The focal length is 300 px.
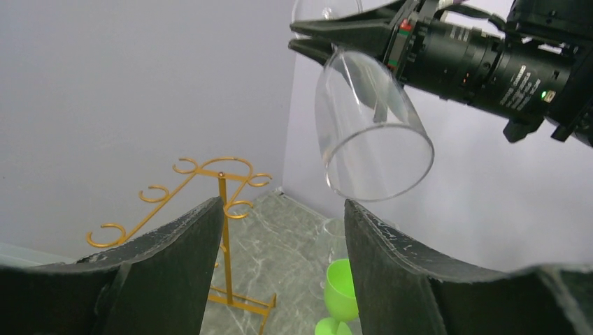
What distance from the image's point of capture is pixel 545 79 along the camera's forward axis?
0.216m

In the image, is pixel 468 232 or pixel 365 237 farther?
pixel 468 232

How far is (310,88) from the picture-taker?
0.852 meters

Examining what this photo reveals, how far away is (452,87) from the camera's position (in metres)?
0.242

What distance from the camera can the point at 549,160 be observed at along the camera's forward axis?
56.7 cm

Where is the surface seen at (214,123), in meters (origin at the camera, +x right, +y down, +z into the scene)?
(-0.193, -0.110, 0.716)

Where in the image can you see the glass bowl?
(370,136)

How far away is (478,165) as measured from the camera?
647 mm

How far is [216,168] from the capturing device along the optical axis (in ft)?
2.559

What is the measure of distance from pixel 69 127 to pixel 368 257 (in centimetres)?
55.6

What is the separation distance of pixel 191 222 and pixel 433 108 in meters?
0.674

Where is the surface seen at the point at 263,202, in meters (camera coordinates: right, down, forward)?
(-0.099, 0.102, 0.949)

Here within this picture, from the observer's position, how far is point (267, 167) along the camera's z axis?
948mm

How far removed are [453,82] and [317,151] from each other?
0.676m

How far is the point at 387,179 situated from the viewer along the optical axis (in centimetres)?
15.5

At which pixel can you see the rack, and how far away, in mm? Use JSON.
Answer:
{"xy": [221, 188], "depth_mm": 440}

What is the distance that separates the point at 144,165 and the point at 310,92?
18.76 inches

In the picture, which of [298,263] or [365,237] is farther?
[298,263]

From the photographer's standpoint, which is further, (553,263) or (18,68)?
(553,263)
